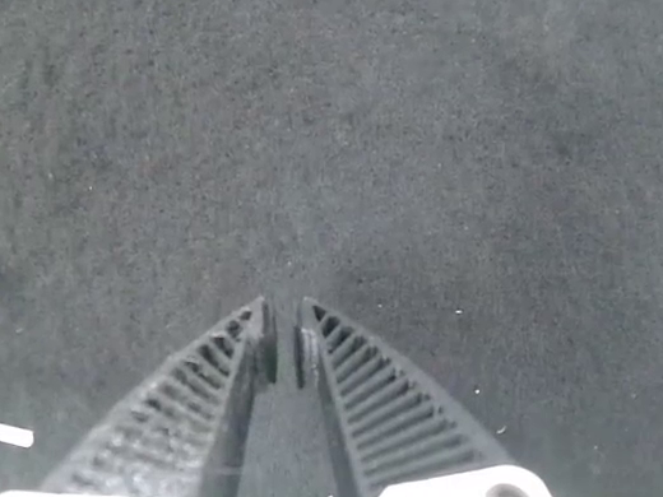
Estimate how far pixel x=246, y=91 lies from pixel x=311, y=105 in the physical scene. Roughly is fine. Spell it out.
Twenty-one millimetres.
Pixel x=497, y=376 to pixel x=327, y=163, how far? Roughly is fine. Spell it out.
Seventy-eight millimetres.
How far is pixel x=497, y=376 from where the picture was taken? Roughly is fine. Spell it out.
One hundred sixty millimetres.
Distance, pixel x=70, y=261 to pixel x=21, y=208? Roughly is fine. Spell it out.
Twenty-three millimetres.
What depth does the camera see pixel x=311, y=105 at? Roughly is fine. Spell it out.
One hundred eighty millimetres.
